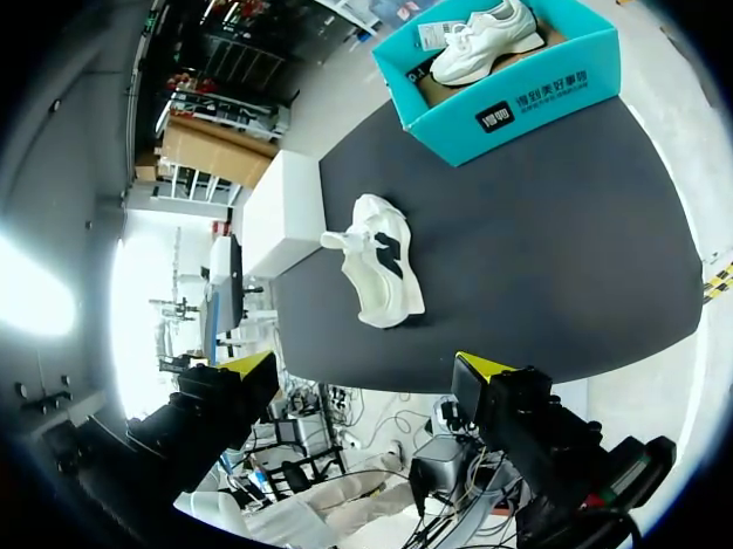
please estimate depth for the shoe near (377,268)
0.43 m
please estimate depth for the surface at (191,171)
3.41 m
please estimate depth for the surface at (163,208)
3.49 m
